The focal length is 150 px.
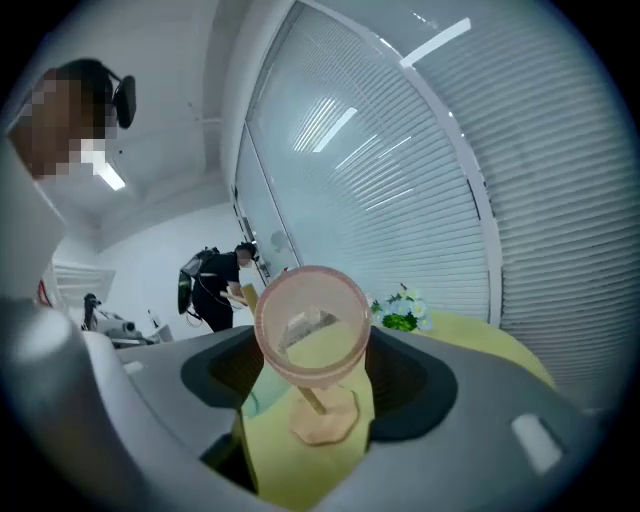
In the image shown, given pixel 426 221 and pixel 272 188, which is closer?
pixel 426 221

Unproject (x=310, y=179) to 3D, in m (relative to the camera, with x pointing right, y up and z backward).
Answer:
(-0.034, 0.393, -0.753)

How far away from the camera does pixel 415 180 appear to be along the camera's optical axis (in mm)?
380

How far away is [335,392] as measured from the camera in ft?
0.99

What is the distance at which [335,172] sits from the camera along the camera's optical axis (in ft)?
2.00

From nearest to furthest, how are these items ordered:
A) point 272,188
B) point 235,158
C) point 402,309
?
1. point 402,309
2. point 272,188
3. point 235,158

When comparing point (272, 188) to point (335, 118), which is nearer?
point (335, 118)

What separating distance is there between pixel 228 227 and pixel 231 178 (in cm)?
107.8

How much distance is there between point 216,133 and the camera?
6.443 ft

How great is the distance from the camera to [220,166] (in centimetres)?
267.5

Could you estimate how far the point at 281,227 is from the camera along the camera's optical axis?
1.23 meters

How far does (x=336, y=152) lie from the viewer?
0.56 m

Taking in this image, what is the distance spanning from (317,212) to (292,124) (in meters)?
0.53

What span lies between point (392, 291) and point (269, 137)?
1237mm

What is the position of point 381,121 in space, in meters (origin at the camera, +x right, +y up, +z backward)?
(0.208, 0.425, -0.372)

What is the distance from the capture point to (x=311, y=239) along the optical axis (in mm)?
957

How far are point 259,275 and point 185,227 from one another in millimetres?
1802

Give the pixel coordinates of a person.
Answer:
(215,281)
